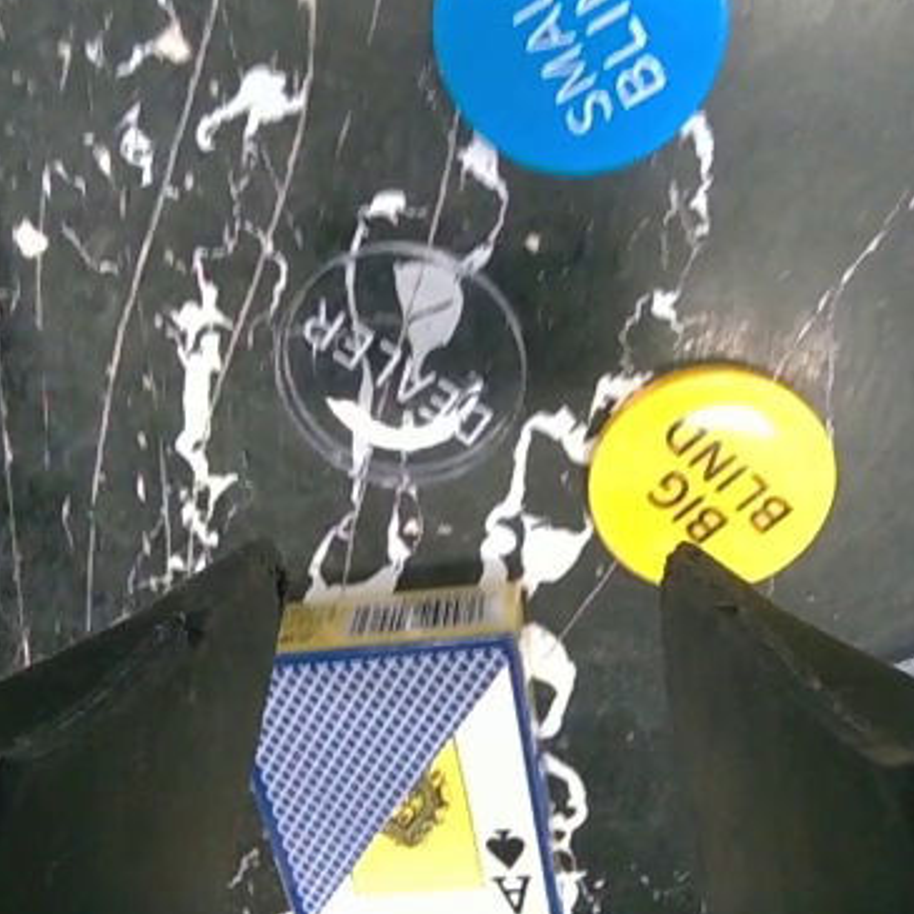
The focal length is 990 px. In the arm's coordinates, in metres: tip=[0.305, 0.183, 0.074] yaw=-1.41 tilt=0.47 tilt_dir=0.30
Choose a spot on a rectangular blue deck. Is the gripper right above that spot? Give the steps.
Rectangular blue deck: pixel (404, 795)
Going straight down, the gripper lands at: (486, 424)
Gap right in the picture: about -0.017 m
Gap up in the picture: about -0.083 m
Picture right, in the arm's axes = (cos(yaw), sin(yaw)) = (cos(-1.41), sin(-1.41)) = (0.160, -0.987)
Picture up, in the arm's axes = (-sin(yaw), cos(yaw)) = (0.987, 0.160)
Move = gap right * picture right + gap up * picture up = -0.017 * (0.160, -0.987) + (-0.083) * (0.987, 0.160) = (-0.085, 0.003) m
Target = tip + move = (0.305, 0.183) + (-0.085, 0.003) = (0.220, 0.186) m
Distance to move = sqrt((-0.085)^2 + 0.003^2) = 0.085 m
Lined up (within 0.02 m)? 0.085 >= 0.02, so no
